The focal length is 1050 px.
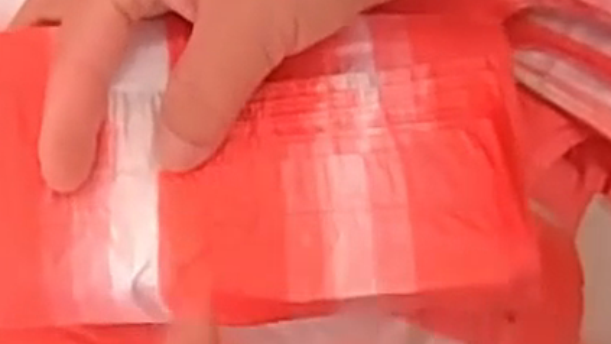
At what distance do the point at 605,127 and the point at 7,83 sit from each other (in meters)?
0.21

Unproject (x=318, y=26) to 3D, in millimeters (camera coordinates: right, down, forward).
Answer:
(3, -41, 300)

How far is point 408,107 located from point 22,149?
11.8 centimetres

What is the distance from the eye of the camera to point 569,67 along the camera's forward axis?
0.39 meters

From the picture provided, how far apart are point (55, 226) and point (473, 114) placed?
0.13 m

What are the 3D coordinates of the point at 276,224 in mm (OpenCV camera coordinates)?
(-9, 16, 312)

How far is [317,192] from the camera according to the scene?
0.31 m

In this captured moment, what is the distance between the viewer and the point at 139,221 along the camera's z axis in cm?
31.6

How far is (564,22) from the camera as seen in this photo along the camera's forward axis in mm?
387

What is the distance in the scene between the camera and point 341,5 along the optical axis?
0.30 m

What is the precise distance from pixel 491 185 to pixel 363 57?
0.06 meters

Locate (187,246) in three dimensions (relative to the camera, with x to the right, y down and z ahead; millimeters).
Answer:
(-36, 22, 313)

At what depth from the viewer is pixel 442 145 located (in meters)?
0.31

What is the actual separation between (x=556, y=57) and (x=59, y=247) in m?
0.19

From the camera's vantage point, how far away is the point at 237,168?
1.035 ft

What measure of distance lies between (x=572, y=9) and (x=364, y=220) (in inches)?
5.04

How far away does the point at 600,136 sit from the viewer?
0.39m

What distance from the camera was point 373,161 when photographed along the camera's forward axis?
30.9 cm
